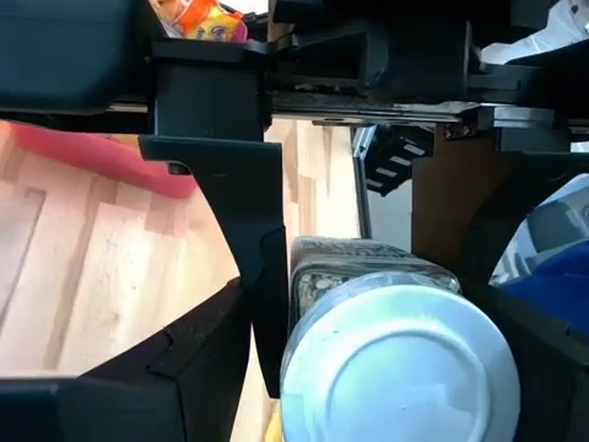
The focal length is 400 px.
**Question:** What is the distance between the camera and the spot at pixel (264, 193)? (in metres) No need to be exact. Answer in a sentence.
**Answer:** The range from the camera to the spot at pixel (264, 193) is 0.09 metres.

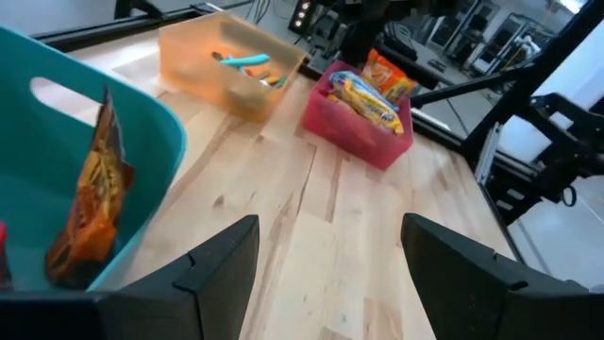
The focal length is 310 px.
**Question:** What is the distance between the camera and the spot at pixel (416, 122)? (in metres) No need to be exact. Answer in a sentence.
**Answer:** The range from the camera to the spot at pixel (416, 122) is 0.74 metres.

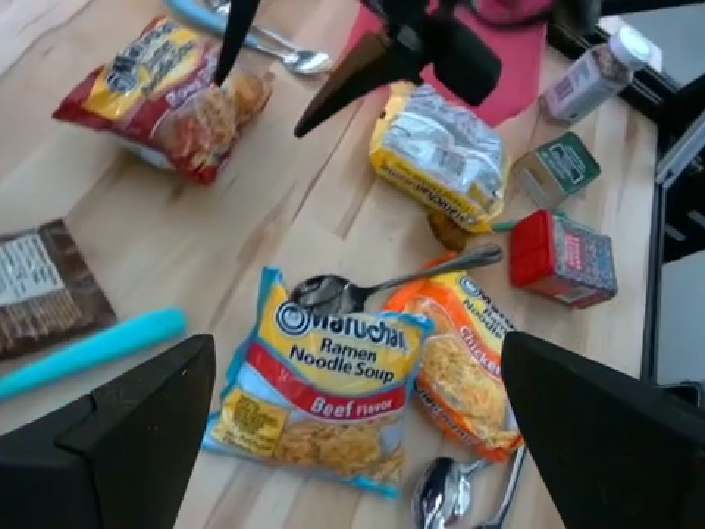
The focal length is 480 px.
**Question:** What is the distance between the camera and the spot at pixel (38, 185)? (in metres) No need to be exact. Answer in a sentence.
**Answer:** The range from the camera to the spot at pixel (38, 185) is 0.30 metres.

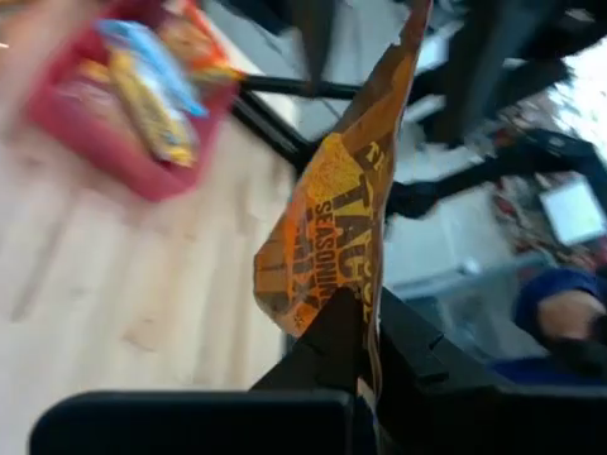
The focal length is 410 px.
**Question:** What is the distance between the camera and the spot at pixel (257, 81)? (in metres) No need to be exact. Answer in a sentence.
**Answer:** The range from the camera to the spot at pixel (257, 81) is 0.66 metres.

